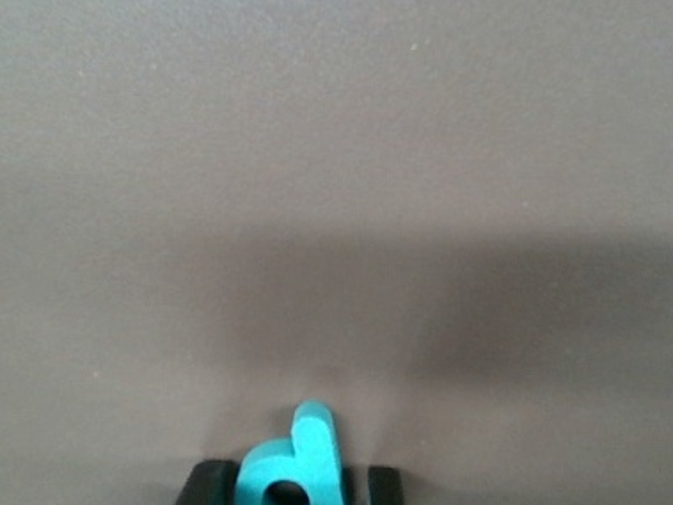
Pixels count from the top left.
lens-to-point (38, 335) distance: 153 mm.
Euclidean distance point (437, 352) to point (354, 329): 19 mm.
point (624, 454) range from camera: 150 mm.
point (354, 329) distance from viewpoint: 148 mm.
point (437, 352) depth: 148 mm.
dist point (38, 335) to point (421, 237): 87 mm.
